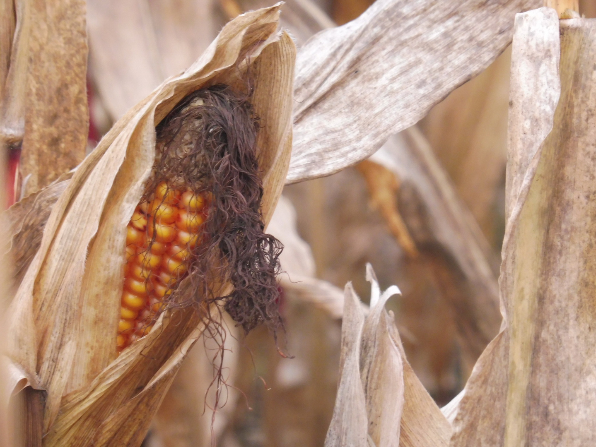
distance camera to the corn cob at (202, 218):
10 inches.
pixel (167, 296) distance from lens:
10 inches.
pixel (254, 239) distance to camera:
10 inches.
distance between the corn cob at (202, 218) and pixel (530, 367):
4 inches.
